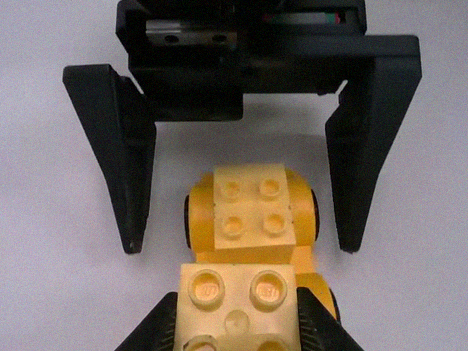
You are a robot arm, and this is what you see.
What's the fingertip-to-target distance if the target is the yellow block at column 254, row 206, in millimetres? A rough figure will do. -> Approx. 46 mm.
